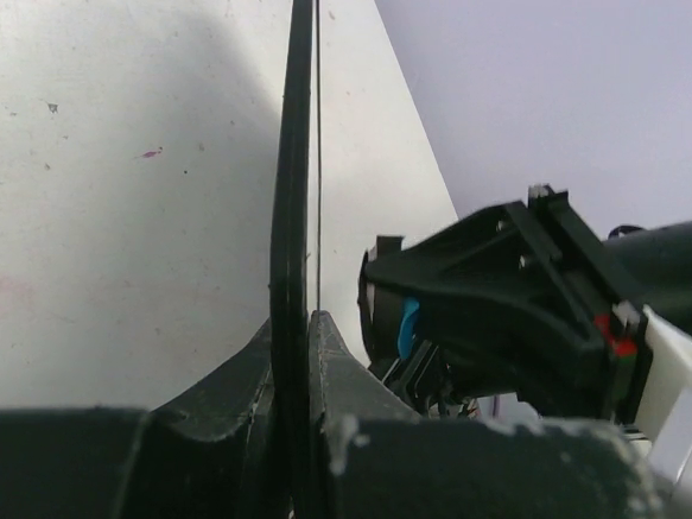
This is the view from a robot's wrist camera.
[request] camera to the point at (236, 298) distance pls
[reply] About 30.2 centimetres
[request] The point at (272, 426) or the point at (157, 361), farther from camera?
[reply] The point at (157, 361)
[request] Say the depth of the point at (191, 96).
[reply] About 31.8 centimetres
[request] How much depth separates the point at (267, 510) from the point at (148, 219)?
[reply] About 18.4 centimetres
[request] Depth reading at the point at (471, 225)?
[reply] About 26.4 centimetres
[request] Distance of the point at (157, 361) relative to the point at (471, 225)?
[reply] About 16.9 centimetres
